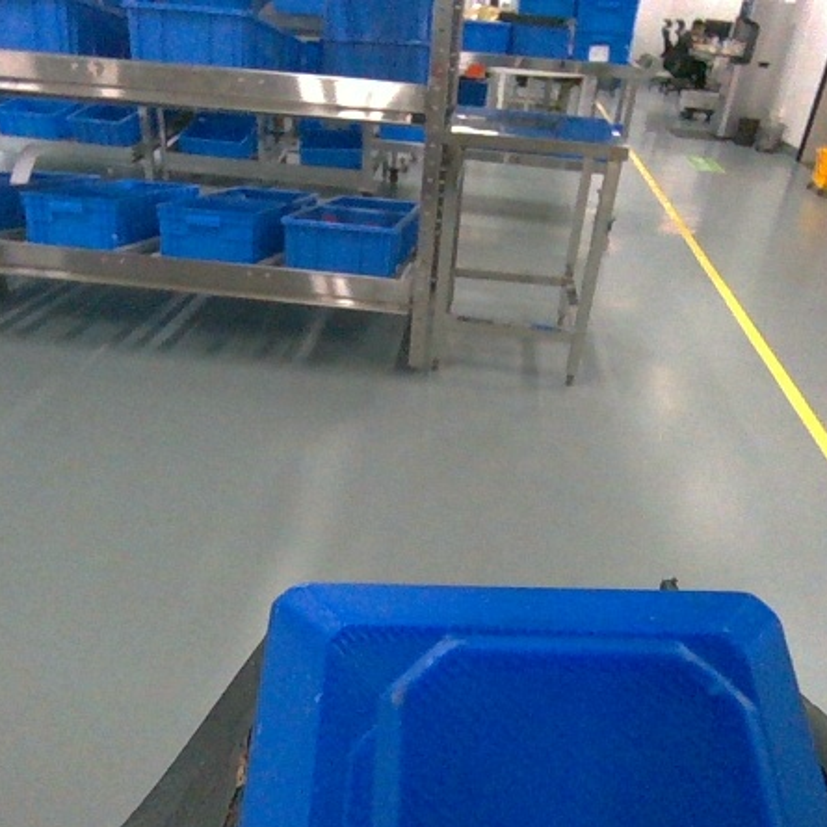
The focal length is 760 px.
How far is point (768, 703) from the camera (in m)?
0.066
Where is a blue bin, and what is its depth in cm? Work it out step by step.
Location: (458, 738)
Endpoints: (253, 738), (811, 738)
Size in pixels = 811 - 253 = 558 px
Physical size ≈ 4.9 cm
Distance from the camera = focal length × physical size / size in pixels = 760 × 4.9 / 558 = 6.7 cm
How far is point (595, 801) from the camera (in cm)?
6.4
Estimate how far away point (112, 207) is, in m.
2.322
